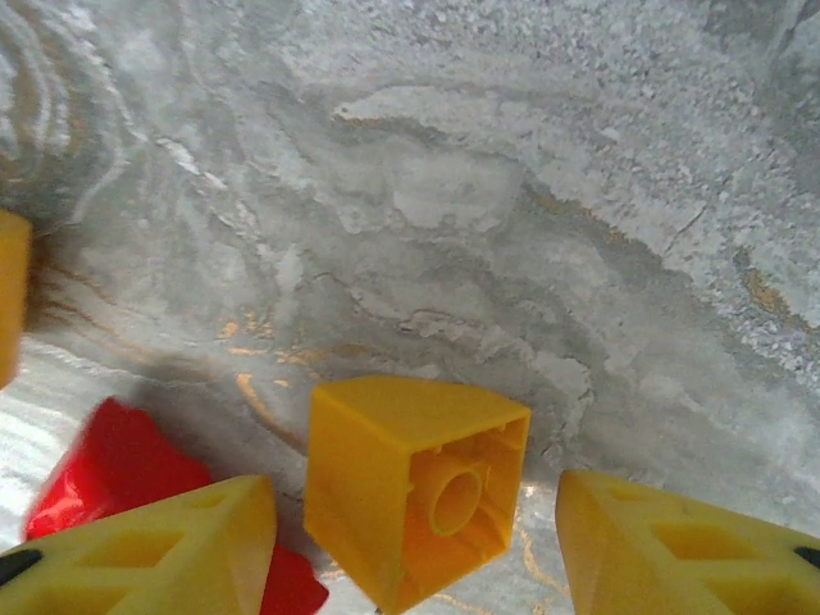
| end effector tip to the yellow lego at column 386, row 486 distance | 0.017 m |
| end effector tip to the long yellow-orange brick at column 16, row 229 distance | 0.091 m |
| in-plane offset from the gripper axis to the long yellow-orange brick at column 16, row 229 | left 0.076 m; up 0.045 m |
